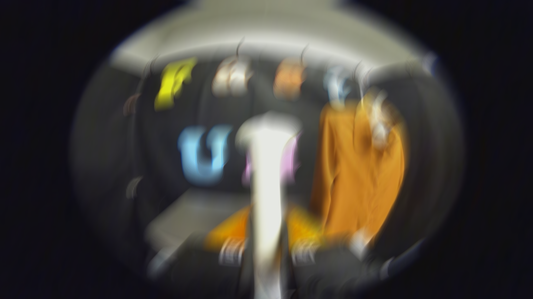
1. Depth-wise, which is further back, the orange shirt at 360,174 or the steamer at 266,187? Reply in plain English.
For the orange shirt at 360,174 versus the steamer at 266,187, the deeper object is the orange shirt.
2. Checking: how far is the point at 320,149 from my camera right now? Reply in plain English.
The point at 320,149 has a depth from the camera of 15.5 in.
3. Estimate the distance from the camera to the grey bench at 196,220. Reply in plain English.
In camera coordinates, the grey bench at 196,220 has a depth of 14.1 in.
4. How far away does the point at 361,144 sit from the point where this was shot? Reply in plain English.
The photo places the point at 361,144 at a depth of 13.5 in.
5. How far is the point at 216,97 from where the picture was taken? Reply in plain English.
The camera depth at the point at 216,97 is 28.8 in.
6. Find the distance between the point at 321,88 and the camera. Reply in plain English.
The point at 321,88 has a depth from the camera of 33.8 in.
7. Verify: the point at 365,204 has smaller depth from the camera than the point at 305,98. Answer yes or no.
yes
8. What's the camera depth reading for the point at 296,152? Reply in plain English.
In this image, the depth of the point at 296,152 is roughly 35.7 in.
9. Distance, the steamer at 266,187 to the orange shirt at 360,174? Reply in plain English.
Straight-line distance, the steamer at 266,187 to the orange shirt at 360,174: 14.2 in.
